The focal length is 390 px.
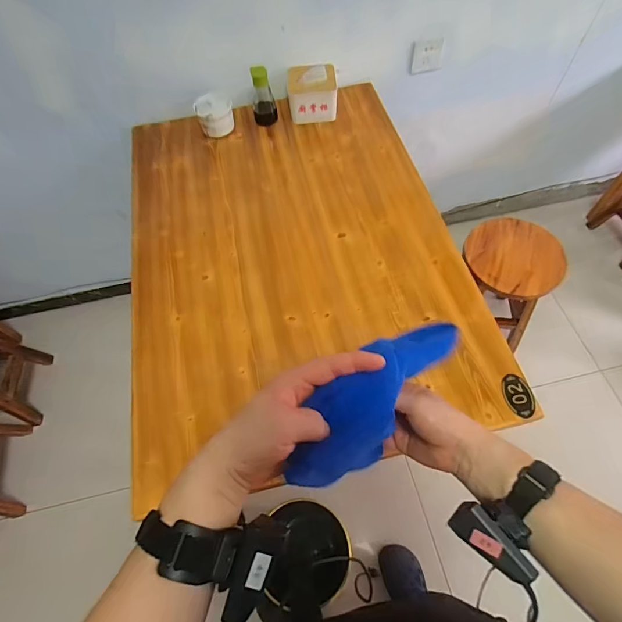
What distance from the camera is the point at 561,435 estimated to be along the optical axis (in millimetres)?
1518

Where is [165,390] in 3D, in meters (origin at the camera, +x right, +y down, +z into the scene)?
(-0.259, 0.142, 0.702)

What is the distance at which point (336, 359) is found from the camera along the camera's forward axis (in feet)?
1.060

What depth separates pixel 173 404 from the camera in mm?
689

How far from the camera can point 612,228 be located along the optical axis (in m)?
1.600

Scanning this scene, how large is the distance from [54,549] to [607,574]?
64.61 inches

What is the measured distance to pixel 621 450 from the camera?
4.493 ft

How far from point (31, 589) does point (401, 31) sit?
2.066 m

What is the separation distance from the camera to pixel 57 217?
1426 mm

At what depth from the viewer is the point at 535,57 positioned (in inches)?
43.02

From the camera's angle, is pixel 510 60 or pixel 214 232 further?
pixel 510 60

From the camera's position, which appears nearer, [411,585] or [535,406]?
[535,406]

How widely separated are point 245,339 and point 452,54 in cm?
101.8

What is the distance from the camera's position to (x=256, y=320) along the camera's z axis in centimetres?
76.3

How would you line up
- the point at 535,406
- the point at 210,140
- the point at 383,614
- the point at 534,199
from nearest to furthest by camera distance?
the point at 383,614
the point at 535,406
the point at 210,140
the point at 534,199

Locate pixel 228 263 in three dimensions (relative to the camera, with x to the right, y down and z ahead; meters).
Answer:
(-0.174, -0.100, 0.832)

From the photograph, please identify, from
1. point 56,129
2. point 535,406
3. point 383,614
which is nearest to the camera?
point 383,614

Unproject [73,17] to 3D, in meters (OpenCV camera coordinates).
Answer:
(-0.641, -0.793, 1.060)

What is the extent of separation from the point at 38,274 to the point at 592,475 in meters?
2.218

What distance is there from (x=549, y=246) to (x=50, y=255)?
1725 mm

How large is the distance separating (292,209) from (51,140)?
938mm

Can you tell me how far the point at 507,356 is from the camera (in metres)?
0.702
